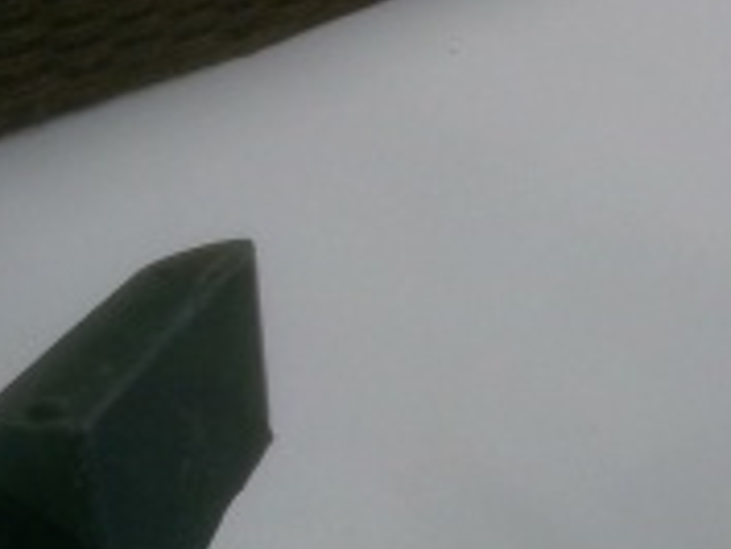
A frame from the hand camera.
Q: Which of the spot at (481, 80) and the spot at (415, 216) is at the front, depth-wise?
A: spot at (415, 216)
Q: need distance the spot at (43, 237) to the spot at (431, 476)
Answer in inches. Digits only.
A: 7.0
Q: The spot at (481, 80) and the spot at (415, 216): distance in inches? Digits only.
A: 4.2
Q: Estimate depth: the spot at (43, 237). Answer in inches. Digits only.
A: 13.6
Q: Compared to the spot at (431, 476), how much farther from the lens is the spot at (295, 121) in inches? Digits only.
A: 5.9
